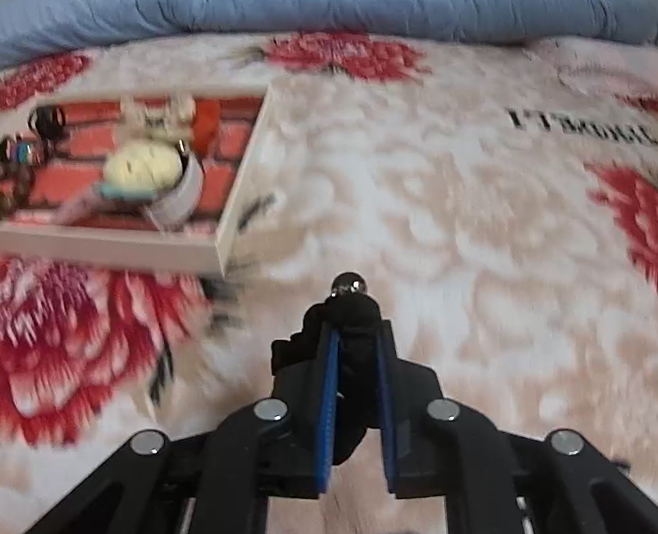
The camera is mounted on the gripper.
What's the distance from my viewpoint to the spot at x=143, y=411?
Maybe 0.193 meters.
What's the distance from my viewpoint to the spot at x=384, y=37?
Maybe 0.658 meters.
What's the distance from my viewpoint to the black fabric scrunchie at x=346, y=322?
Maybe 0.126 meters.
What's the distance from my viewpoint to the spot at x=641, y=308?
Maybe 0.236 meters.
